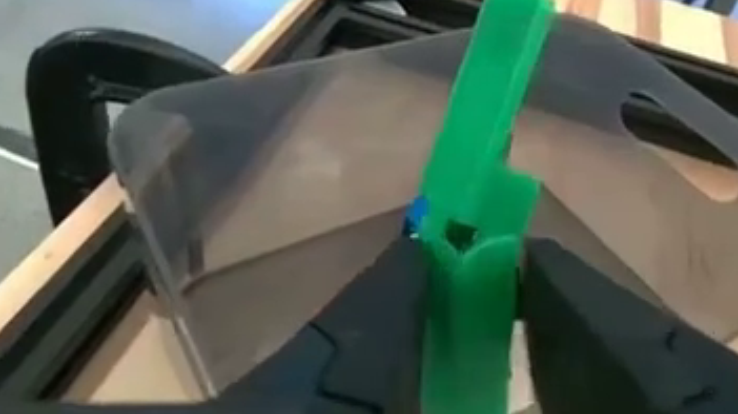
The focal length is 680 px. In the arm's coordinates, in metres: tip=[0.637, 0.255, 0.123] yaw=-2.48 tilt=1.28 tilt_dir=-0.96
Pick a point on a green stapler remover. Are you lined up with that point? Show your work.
Green stapler remover: at (478, 236)
Going straight down, the gripper lands at: (477, 266)
Offset right in the image: about -0.002 m
Offset up in the image: about -0.002 m
Image right, in the arm's axes = (cos(yaw), sin(yaw)) = (cos(-2.48), sin(-2.48)) = (-0.789, -0.614)
Image up, in the arm's axes = (-sin(yaw), cos(yaw)) = (0.614, -0.789)
Move = offset right * image right + offset up * image up = -0.002 * (-0.789, -0.614) + (-0.002) * (0.614, -0.789) = (0.000, 0.003) m
Target = tip + move = (0.637, 0.255) + (0.000, 0.003) = (0.637, 0.258) m
Length of the move = sqrt(0.000^2 + 0.003^2) = 0.003 m
Lined up (within 0.02 m)? 0.003 < 0.02, so yes
